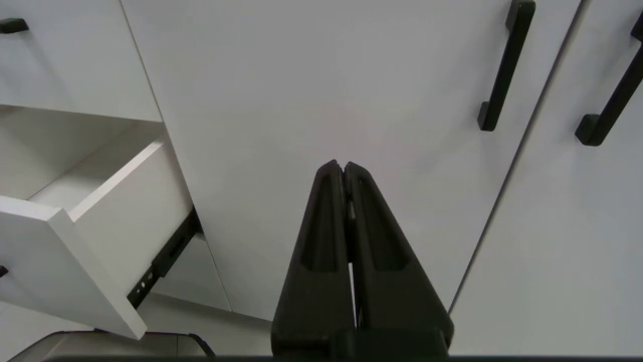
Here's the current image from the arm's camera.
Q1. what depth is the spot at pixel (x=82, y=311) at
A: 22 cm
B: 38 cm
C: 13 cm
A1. B: 38 cm

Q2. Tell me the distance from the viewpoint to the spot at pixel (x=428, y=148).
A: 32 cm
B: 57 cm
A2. A: 32 cm

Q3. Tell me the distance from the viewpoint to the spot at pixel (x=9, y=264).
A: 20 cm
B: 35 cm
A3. B: 35 cm

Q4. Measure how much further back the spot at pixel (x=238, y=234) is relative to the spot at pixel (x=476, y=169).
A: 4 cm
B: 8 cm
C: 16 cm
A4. C: 16 cm

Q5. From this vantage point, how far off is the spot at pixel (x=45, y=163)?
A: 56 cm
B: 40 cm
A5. A: 56 cm

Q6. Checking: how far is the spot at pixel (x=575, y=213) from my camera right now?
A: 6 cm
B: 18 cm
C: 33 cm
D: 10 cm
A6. C: 33 cm

